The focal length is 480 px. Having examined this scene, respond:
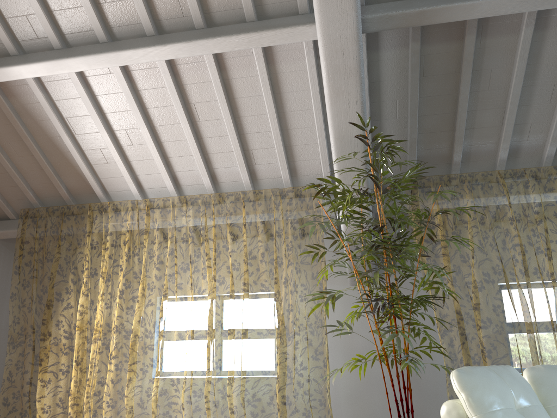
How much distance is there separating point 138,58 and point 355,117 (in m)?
1.83

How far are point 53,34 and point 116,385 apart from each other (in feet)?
36.8

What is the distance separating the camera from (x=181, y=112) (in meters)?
4.55

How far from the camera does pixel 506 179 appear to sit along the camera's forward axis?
33.0 ft

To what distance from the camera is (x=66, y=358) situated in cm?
1389

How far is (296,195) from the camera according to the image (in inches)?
494

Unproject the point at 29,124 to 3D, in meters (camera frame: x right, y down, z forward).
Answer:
(-2.52, -0.85, 4.87)

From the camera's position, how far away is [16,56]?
419 centimetres

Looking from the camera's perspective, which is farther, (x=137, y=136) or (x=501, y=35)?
(x=137, y=136)

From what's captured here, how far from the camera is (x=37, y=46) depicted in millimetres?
4227

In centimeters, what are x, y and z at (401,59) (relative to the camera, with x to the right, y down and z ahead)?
(104, -126, 408)

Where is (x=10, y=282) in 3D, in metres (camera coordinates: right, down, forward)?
(-3.37, 0.92, 6.06)

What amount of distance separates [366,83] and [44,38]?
282 centimetres

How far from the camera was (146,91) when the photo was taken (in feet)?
14.7

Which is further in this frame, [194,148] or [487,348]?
[487,348]

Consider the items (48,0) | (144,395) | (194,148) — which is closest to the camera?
(48,0)

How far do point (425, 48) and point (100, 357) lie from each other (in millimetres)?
12642

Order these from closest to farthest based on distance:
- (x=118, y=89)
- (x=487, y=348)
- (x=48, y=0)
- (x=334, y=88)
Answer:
(x=334, y=88) < (x=48, y=0) < (x=118, y=89) < (x=487, y=348)

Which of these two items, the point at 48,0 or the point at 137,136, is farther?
the point at 137,136

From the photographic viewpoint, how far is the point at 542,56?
397 centimetres

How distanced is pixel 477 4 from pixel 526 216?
20.9 ft

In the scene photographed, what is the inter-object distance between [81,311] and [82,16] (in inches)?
799

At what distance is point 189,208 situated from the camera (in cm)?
1345
